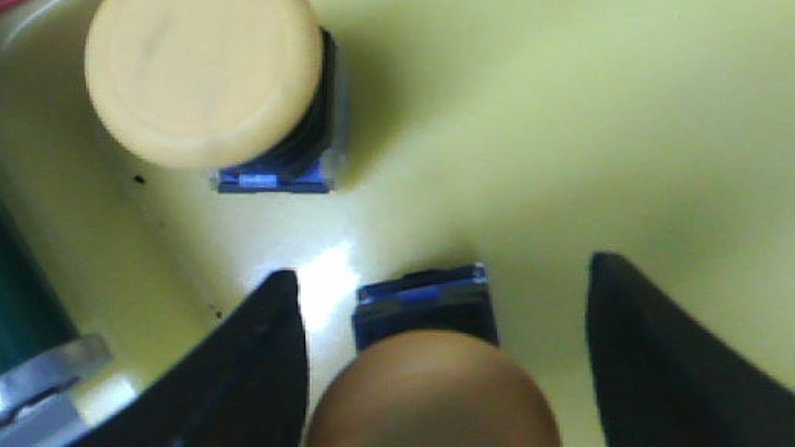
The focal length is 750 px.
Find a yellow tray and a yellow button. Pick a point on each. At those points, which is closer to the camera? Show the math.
Yellow tray: at (625, 0), depth ≈ 20.9 cm
Yellow button: at (203, 46), depth ≈ 12.7 cm
Comparison: 12.7 < 20.9
Closer: yellow button
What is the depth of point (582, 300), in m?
0.193
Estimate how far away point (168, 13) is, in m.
0.128
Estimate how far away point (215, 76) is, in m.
0.126
